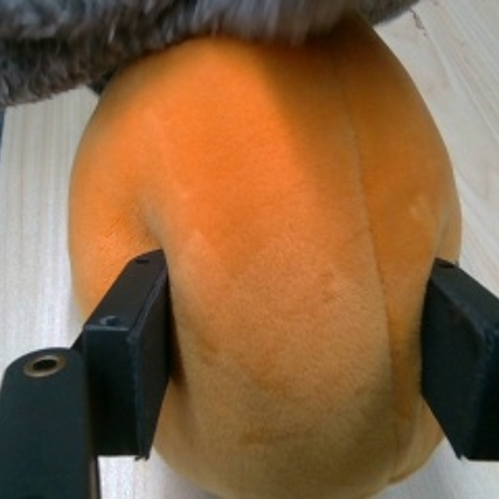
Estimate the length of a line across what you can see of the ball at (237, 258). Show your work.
Real size: about 8.3 cm
Opposite edges: (71, 258), (456, 258)
Size in pixels = 456 - 71 = 385 px
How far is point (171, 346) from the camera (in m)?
0.08
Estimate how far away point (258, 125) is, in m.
0.08
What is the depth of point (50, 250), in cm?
19.0
